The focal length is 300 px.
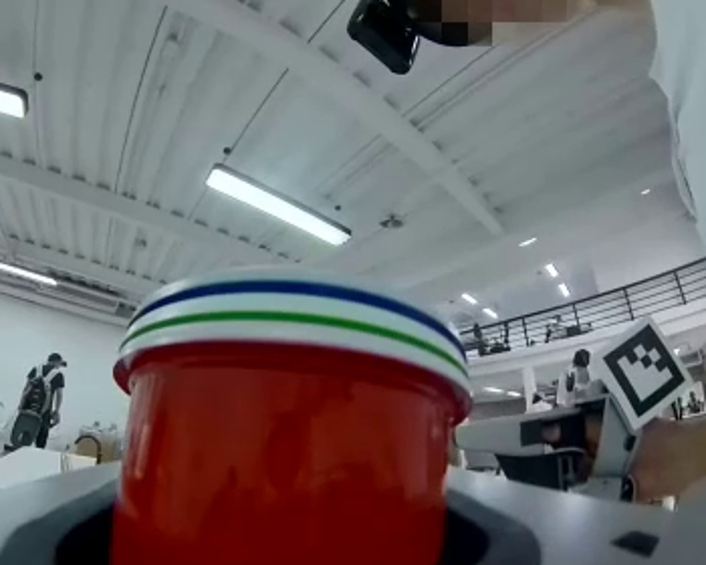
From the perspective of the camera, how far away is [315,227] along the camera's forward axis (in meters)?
2.311

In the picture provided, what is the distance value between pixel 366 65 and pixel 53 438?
5.429 m

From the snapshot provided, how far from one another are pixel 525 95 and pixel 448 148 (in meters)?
0.612

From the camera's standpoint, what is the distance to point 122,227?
2.586 metres

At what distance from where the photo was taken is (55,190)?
5.737 ft

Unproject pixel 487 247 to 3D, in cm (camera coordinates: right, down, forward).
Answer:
(123.1, -33.0, 283.7)

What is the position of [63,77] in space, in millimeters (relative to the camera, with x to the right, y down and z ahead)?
(-1673, -1374, 1190)

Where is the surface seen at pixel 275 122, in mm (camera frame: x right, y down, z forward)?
(-458, -1052, 1846)

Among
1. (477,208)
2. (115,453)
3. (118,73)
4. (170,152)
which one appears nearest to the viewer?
(118,73)

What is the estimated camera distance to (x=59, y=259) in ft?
9.063

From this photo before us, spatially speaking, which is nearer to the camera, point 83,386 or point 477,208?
point 477,208

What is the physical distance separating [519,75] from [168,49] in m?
1.968

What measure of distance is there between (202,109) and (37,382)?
3.434m

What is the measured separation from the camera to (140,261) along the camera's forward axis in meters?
3.177

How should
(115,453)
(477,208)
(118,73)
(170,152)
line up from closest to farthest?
1. (118,73)
2. (170,152)
3. (477,208)
4. (115,453)

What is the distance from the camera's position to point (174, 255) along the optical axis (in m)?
3.129

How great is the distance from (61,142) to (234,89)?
1.474 meters

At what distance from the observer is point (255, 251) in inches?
121.08

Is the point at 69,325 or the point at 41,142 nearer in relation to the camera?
the point at 41,142

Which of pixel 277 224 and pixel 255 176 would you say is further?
pixel 277 224

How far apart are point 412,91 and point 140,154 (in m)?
1.931

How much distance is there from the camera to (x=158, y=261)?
3229mm

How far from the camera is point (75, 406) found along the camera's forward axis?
2993 millimetres
